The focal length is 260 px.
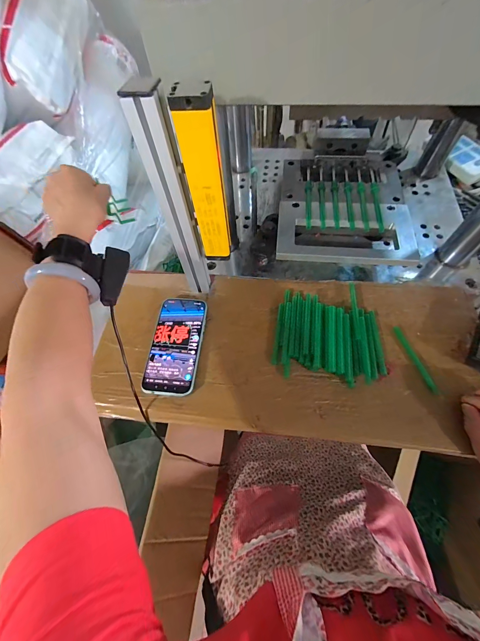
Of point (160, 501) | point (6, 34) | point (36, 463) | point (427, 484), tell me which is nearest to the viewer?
point (36, 463)

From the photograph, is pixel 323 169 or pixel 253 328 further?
pixel 323 169

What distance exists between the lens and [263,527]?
1.472ft

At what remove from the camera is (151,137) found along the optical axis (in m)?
0.241

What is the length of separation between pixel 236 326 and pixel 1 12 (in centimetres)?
107.5

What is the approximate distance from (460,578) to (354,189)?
1.329 m

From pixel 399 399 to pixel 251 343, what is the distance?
222 millimetres

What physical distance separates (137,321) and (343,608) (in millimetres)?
413

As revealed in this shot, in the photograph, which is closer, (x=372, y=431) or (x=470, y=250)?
(x=372, y=431)

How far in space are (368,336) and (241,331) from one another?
197mm

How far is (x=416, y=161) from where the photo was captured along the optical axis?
0.572 meters

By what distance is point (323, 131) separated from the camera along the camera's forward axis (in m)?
0.513

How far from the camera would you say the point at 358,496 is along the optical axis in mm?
485

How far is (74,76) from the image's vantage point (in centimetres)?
80.5

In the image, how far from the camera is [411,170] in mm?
585

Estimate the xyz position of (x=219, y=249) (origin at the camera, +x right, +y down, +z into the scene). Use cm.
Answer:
(-2.8, -9.8, 36.4)

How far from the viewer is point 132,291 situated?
448 millimetres

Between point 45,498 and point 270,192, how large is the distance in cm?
61.2

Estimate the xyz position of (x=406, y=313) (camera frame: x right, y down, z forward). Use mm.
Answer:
(268, -12, 421)

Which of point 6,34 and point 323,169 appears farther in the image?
point 6,34

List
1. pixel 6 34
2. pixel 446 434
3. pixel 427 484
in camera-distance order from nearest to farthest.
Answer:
pixel 446 434, pixel 6 34, pixel 427 484

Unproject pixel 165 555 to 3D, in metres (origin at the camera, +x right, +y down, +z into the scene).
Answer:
(-0.129, 0.408, 0.456)

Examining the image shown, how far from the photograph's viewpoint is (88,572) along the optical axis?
0.150m
